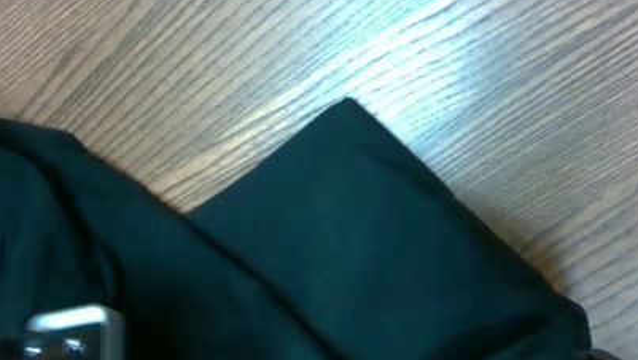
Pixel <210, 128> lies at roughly 37.1 centimetres from the camera.
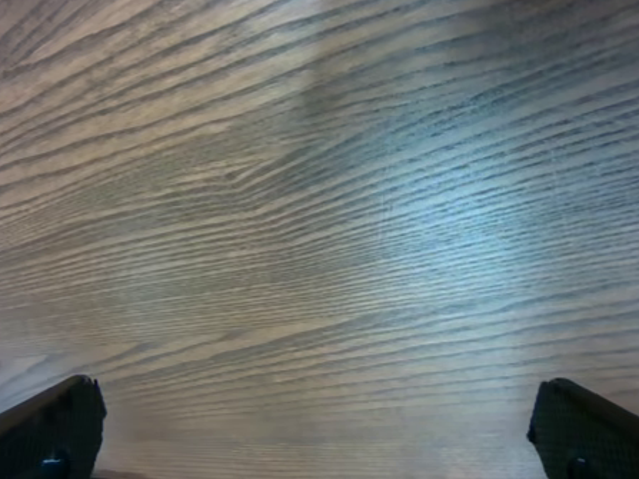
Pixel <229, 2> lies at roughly 14.5 centimetres from the camera.
